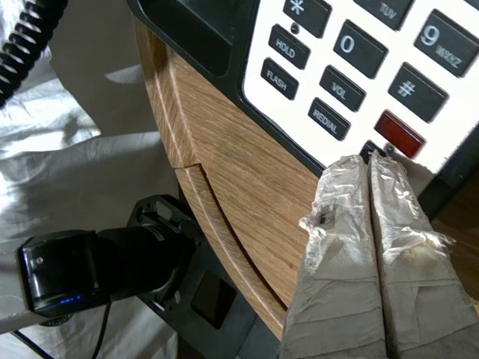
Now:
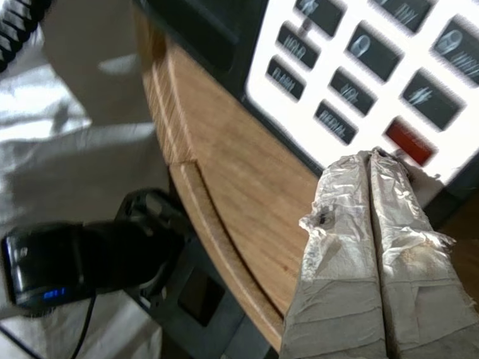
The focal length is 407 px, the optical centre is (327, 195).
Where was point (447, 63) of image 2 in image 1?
[429, 56]
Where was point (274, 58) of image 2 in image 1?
[267, 61]
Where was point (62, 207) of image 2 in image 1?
[76, 216]
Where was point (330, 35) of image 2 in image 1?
[318, 35]
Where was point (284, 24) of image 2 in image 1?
[274, 28]
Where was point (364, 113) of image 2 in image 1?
[354, 108]
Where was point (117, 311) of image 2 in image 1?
[132, 317]
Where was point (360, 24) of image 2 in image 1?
[345, 24]
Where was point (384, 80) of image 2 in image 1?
[371, 76]
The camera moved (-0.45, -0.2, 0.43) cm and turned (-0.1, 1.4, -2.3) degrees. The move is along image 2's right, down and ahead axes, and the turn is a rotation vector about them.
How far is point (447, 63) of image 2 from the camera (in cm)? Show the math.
In image 1: (429, 56)
Lens distortion: small
Without the rotation = (429, 56) rotated by (0.1, -1.4, 2.3) degrees = (424, 60)
Parallax in x = 424 - 447 = -23 px
Pixels from centre = 424 - 327 = 97 px
Depth = (focal length · move right - pixels from centre · move ahead) / parallax = (407 · (-0.45) - 97 · 0.43) / (-23) = (-183.15 - 41.71) / (-23) = -224.86 / (-23) = 9.8 cm
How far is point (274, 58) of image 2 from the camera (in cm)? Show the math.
In image 1: (267, 61)
Lens distortion: small
Without the rotation = (267, 61) rotated by (0.1, -1.4, 2.3) degrees = (262, 57)
Parallax in x = 262 - 274 = -12 px
Pixels from centre = 262 - 327 = -65 px
Depth = (focal length · move right - pixels from centre · move ahead) / parallax = (407 · (-0.45) - (-65) · 0.43) / (-12) = (-183.15 - (-27.95)) / (-12) = -155.2 / (-12) = 12.9 cm
